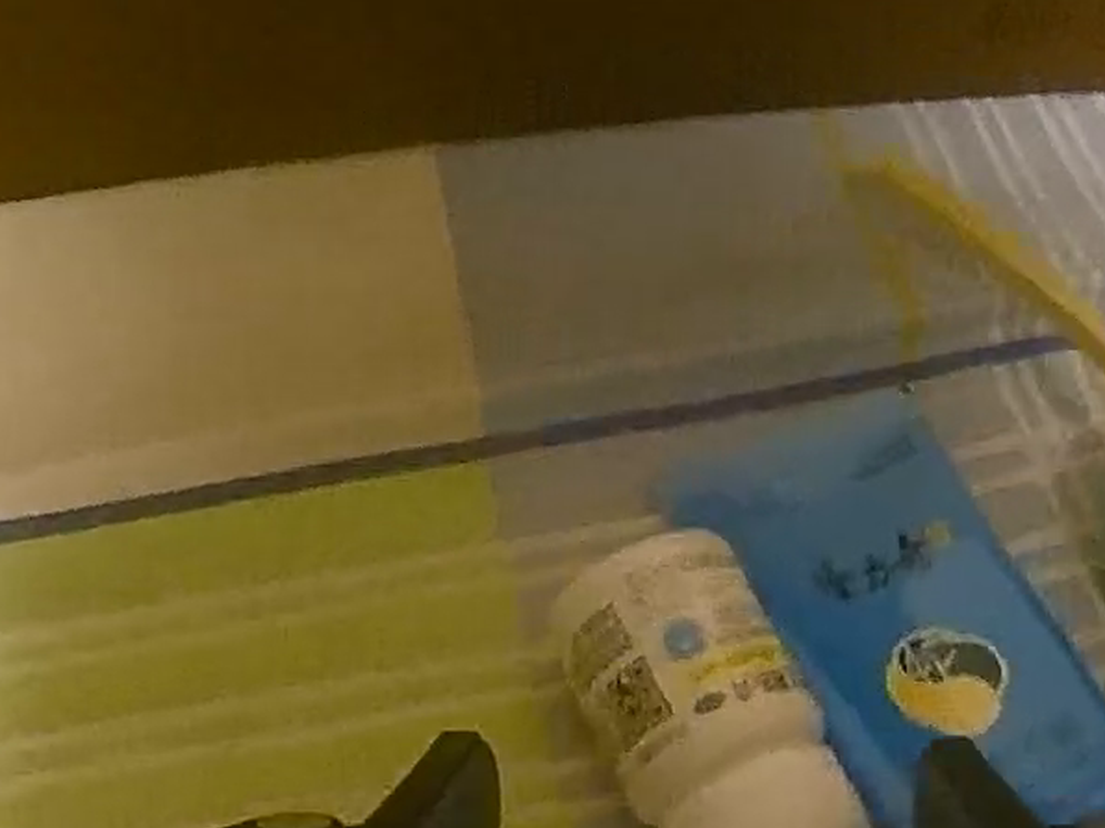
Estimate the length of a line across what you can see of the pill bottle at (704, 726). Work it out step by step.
True size ~ 2.5 cm
Edge pixels: (617, 775), (797, 676)
Size in pixels = sqrt((797 - 617)**2 + (775 - 676)**2) = 205 px
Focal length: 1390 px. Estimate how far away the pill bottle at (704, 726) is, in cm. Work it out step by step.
Distance = focal length * true size / size in pixels = 1390 * 2.5 / 205 = 17.0 cm
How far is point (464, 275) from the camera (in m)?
0.226
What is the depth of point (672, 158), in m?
0.243
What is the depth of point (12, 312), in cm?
21.1
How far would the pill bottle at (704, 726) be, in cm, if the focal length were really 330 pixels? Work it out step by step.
Distance = focal length * true size / size in pixels = 330 * 2.5 / 205 = 4.0 cm
